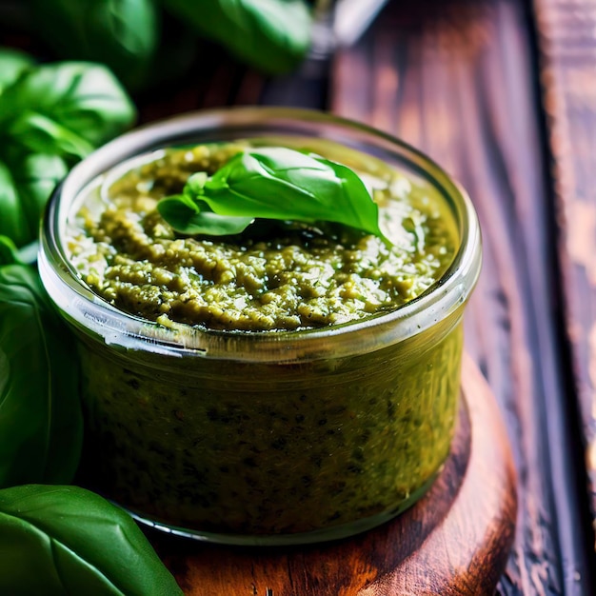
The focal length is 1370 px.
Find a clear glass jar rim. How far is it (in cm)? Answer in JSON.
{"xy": [264, 340], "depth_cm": 28.8}
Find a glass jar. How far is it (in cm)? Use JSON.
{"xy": [268, 386], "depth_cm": 29.1}
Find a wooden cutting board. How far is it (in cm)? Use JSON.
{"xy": [394, 548], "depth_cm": 32.1}
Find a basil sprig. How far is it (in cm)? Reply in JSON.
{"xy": [271, 194], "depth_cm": 31.6}
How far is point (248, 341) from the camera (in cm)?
28.8
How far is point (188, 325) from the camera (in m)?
0.30
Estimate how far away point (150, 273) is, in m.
0.31
